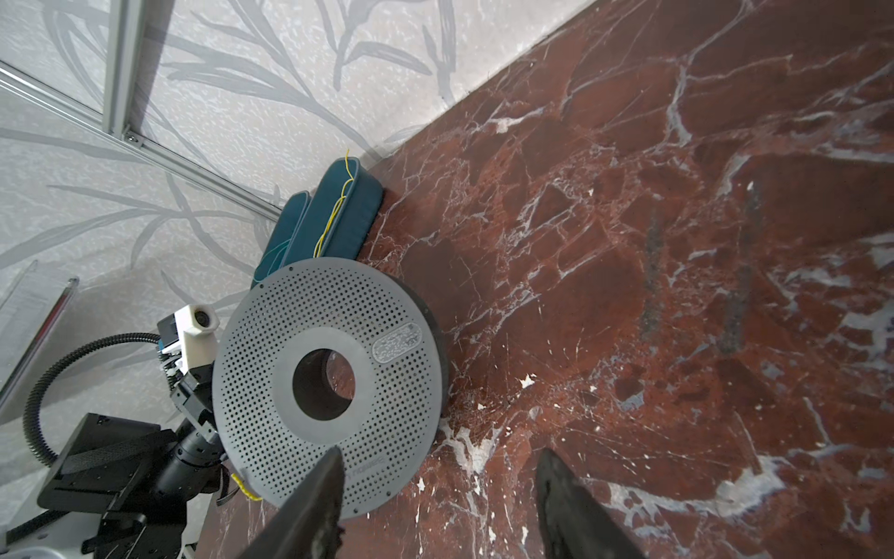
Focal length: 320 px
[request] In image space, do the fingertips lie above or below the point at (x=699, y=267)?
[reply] below
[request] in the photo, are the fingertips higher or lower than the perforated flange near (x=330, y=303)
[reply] lower
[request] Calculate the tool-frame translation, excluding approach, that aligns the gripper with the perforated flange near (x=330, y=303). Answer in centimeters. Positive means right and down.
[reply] -7.7, 3.4
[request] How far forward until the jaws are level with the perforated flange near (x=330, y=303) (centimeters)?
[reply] 14.6
